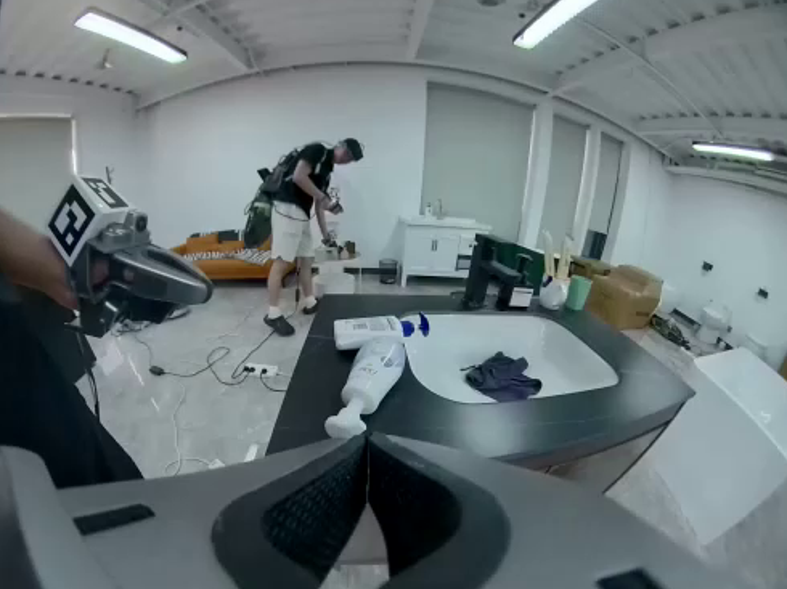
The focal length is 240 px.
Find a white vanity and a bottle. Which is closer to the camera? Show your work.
White vanity: pixel (439, 244), depth ≈ 268.2 cm
Bottle: pixel (352, 333), depth ≈ 39.2 cm
Compare the depths: 39.2 < 268.2
Closer to the camera: bottle
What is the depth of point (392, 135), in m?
2.494
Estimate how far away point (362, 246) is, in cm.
304.2
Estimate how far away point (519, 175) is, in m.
2.791
